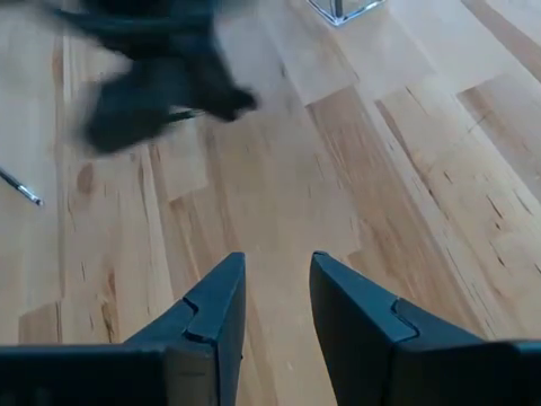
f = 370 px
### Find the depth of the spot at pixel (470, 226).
~21.0 cm

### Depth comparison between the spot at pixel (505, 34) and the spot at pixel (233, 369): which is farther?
the spot at pixel (505, 34)

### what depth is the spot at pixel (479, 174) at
~22.1 cm

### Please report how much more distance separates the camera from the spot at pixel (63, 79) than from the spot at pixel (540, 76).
~14.8 cm

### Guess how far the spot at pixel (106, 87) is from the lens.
~17.8 cm

